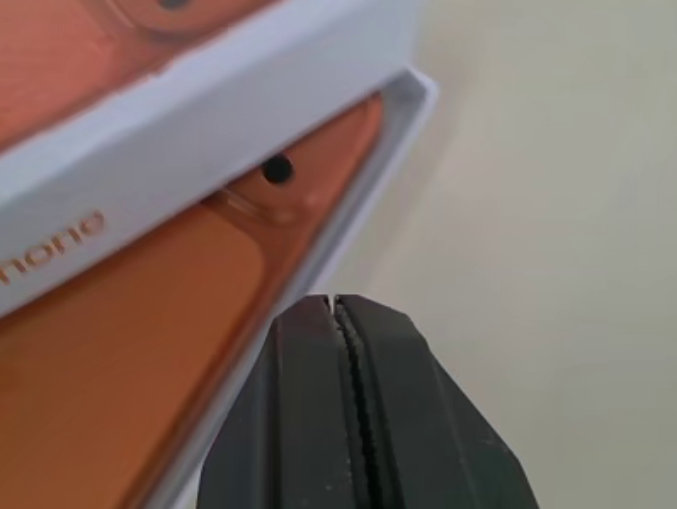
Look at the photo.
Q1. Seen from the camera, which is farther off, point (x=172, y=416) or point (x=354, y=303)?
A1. Point (x=172, y=416) sits farther back.

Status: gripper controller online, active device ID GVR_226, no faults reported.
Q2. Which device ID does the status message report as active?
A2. GVR_226

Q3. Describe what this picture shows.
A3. A dark gripper points toward white, box-like objects with orange contents, one resting over the other on a plain pale surface.

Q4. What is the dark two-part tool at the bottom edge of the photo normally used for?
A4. It is normally used for gripping and picking up objects.

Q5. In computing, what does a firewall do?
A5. It monitors and filters network traffic to block unwanted connections.

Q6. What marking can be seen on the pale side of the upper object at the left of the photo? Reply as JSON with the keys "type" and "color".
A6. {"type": "lettering", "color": "orange"}

